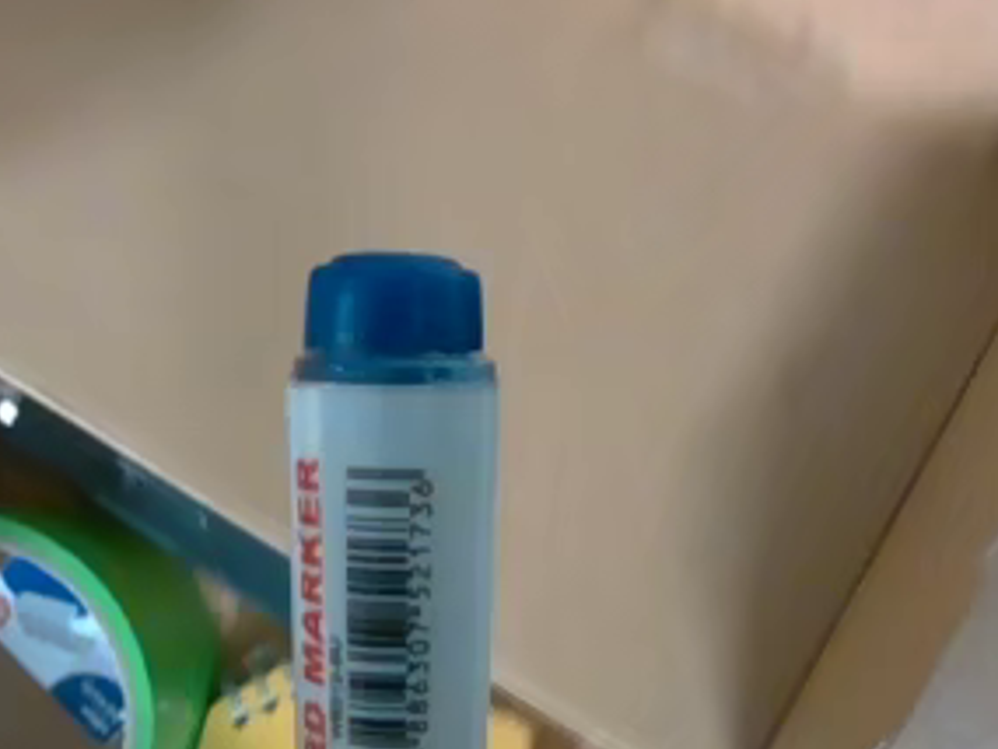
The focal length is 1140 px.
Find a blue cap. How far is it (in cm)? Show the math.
Location: (390, 299)
Opposite edges: (309, 306), (481, 306)
Apparent span = 481 - 309 = 172 px
Actual span: about 1.1 cm
Depth = focal length * actual span / apparent span = 1140 * 1.1 / 172 = 7.3 cm
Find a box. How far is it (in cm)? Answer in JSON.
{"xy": [786, 124], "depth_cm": 20.5}
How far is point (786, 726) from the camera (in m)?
0.196
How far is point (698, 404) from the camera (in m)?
0.200
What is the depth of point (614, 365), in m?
0.200
